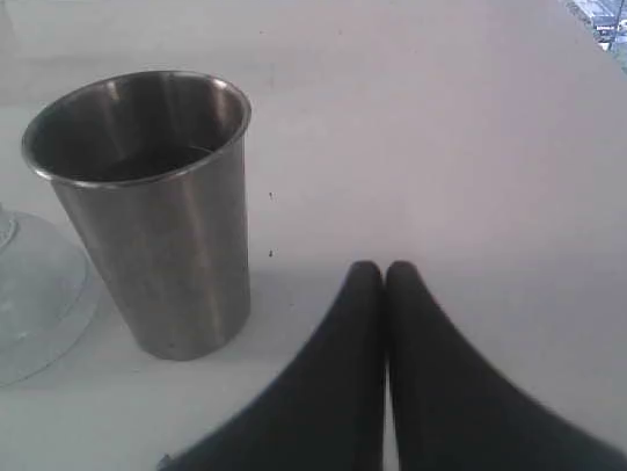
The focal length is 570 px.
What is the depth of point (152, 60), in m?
0.57
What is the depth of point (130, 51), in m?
0.58
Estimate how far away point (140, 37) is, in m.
0.61
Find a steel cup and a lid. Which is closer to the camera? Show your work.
Steel cup: at (152, 205), depth ≈ 22.2 cm
Lid: at (29, 285), depth ≈ 29.5 cm
Compare the depths: 22.2 < 29.5
Answer: steel cup
